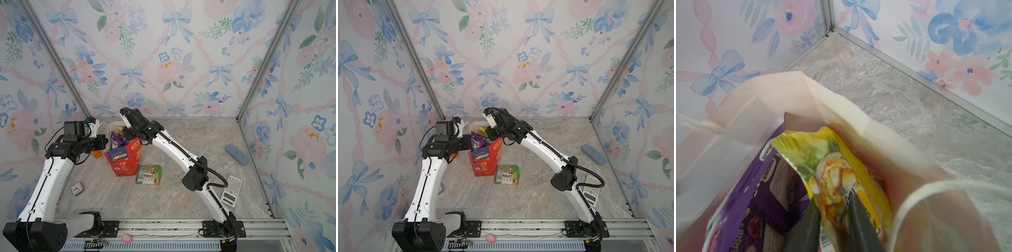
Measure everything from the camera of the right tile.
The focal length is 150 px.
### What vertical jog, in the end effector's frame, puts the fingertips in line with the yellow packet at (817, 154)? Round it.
Up 2 centimetres.

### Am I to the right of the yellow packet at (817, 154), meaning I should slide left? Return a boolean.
True

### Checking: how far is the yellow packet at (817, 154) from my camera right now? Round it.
About 10 centimetres.

